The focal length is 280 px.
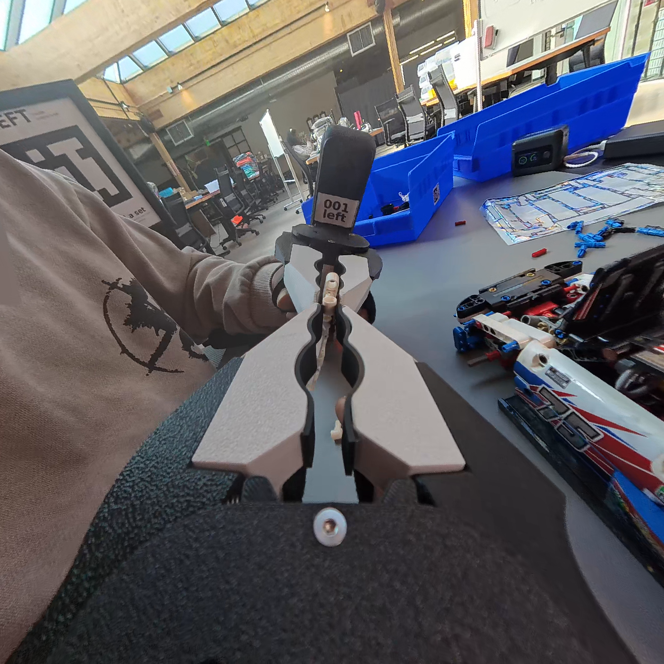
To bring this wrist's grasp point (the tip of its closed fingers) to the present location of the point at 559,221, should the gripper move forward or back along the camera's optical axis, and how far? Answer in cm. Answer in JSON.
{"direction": "forward", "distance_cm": 19.3}

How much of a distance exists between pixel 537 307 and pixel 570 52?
3684mm

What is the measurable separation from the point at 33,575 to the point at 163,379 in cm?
14.8

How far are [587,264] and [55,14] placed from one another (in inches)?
271.71

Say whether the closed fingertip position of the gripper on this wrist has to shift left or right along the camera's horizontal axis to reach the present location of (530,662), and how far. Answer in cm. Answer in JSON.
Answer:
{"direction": "right", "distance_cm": 2.6}

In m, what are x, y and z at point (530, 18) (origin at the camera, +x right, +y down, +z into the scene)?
(1.446, -2.288, 2.031)

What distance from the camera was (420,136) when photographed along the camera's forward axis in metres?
3.958

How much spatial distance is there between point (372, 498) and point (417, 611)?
0.476 ft

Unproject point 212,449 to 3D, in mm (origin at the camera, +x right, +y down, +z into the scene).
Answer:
(-28, 28, 67)

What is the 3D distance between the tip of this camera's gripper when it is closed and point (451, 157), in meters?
0.589

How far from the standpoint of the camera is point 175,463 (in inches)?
2.50

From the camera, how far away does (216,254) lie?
4.305 meters

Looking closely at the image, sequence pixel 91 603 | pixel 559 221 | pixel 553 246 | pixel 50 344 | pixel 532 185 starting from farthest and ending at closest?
pixel 532 185 > pixel 559 221 > pixel 553 246 > pixel 50 344 > pixel 91 603

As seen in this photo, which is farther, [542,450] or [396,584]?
[542,450]

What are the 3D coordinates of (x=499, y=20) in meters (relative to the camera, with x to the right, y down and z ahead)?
(1.242, -2.307, 2.062)

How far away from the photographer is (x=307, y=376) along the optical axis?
0.104 meters

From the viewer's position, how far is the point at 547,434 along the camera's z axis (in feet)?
0.529

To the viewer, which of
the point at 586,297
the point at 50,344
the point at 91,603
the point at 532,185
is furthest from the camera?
the point at 532,185

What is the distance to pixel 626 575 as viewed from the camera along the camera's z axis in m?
0.114

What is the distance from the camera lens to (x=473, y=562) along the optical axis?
45 millimetres

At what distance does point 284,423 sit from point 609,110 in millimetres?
794

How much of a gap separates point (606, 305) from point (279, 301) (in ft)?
0.639

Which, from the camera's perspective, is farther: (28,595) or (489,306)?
(489,306)

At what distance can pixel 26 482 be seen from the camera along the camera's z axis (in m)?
0.161

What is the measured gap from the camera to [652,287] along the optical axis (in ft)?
0.465

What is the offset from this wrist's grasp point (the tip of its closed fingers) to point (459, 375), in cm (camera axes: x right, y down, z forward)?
(10.1, 4.9, 6.9)

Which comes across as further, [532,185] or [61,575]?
[532,185]
